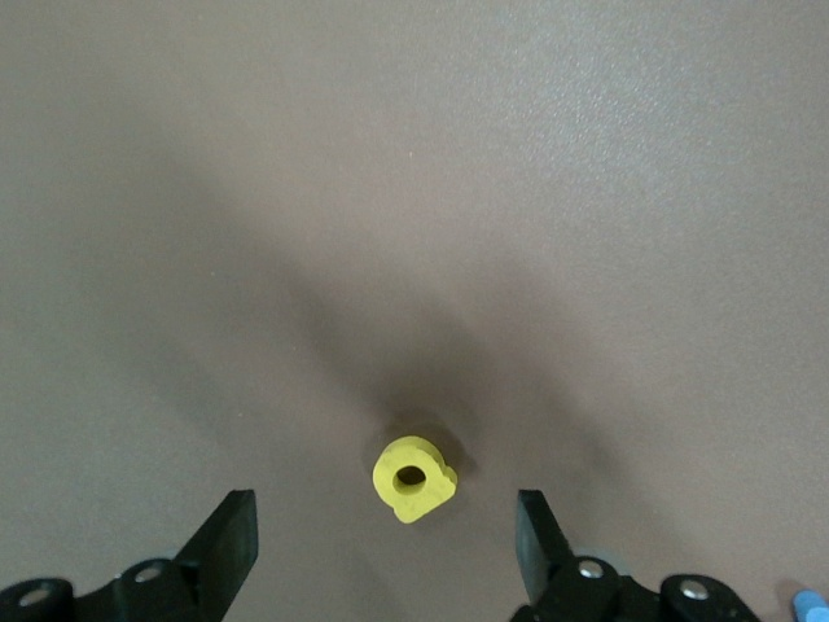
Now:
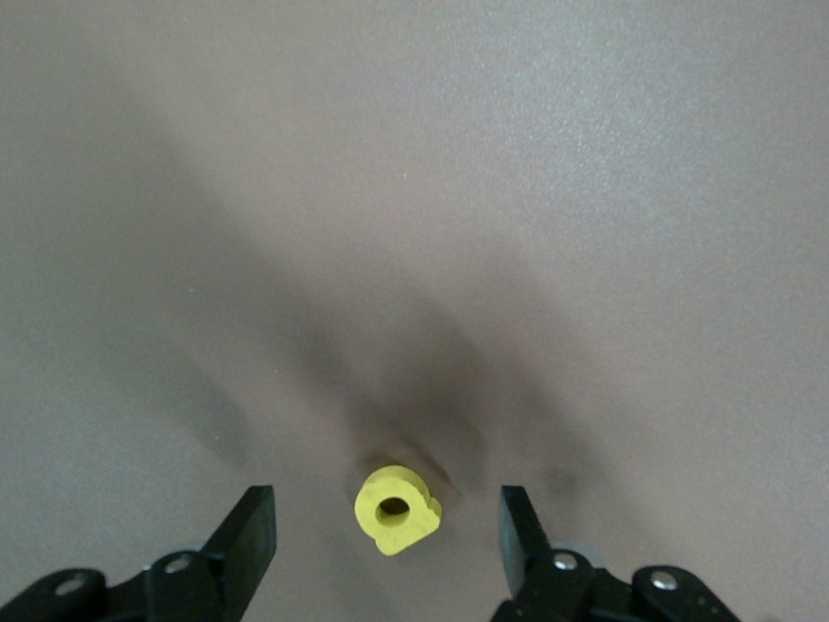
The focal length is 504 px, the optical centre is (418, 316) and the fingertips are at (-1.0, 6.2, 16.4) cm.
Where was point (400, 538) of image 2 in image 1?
[418, 506]
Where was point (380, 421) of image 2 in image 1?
[395, 395]
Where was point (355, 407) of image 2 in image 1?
[371, 380]
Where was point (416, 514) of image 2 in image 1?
[432, 482]
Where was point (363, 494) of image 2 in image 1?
[380, 464]
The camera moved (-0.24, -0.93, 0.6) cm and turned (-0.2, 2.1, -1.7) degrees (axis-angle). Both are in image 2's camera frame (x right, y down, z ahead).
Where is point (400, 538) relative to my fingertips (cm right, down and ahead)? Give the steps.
In image 1: (418, 506)
Lens distortion: small
Corrected for the turn = (418, 506) rotated by (0.2, -2.1, 1.7) degrees = (394, 504)
Shift in y = 504 - 538 = -34 px
Pixels from centre = 504 - 316 = 188 px
Depth = (focal length · move down - pixels from centre · move ahead) / shift = (504 · (-0.93) - 188 · 0.6) / (-34) = (-468.72 - 112.8) / (-34) = -581.52 / (-34) = 17.1 cm
Right of the camera = (x - centre x) · depth / focal length = (400 - 418) · 17.1 / 504 = -0.6 cm
Down from the camera = (y - centre y) · depth / focal length = (538 - 316) · 17.1 / 504 = 7.5 cm
From the fingertips = (right, down, depth) - fingertips = (-0.6, 7.5, 17.1) - (-1.0, 6.2, 16.4) = (0.4, 1.3, 0.7) cm
Between the fingers? maybe
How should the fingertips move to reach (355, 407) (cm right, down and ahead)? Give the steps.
In image 1: (371, 380)
Lens distortion: small
Corrected for the turn = (371, 380) rotated by (0.2, -2.1, 1.7) degrees = (350, 377)
Shift in y = 377 - 407 = -30 px
Pixels from centre = 377 - 316 = 61 px
Depth = (focal length · move down - pixels from centre · move ahead) / shift = (504 · (-0.93) - 61 · 0.6) / (-30) = (-468.72 - 36.6) / (-30) = -505.32 / (-30) = 16.8 cm
Right of the camera = (x - centre x) · depth / focal length = (355 - 418) · 16.8 / 504 = -2.1 cm
Down from the camera = (y - centre y) · depth / focal length = (407 - 316) · 16.8 / 504 = 3.0 cm
From the fingertips = (right, down, depth) - fingertips = (-2.1, 3.0, 16.8) - (-1.0, 6.2, 16.4) = (-1.1, -3.2, 0.4) cm
Between the fingers? no
